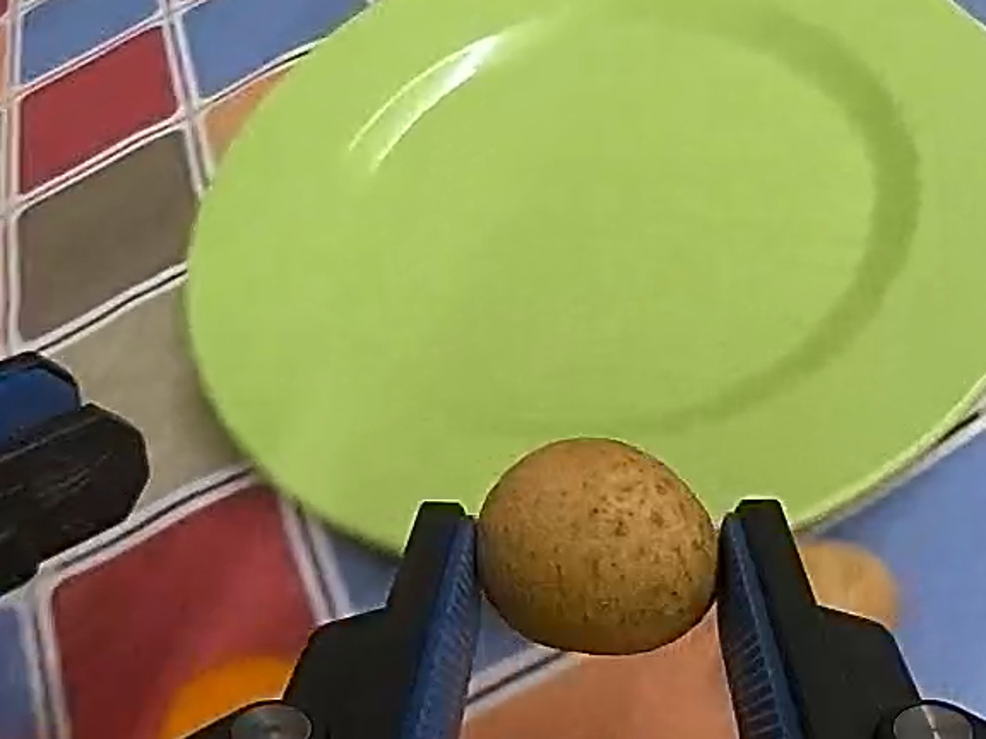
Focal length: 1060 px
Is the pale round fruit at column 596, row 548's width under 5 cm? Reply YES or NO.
YES

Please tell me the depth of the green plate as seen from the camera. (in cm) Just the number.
26.1

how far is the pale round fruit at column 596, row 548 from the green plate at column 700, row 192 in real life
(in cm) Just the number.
16.2

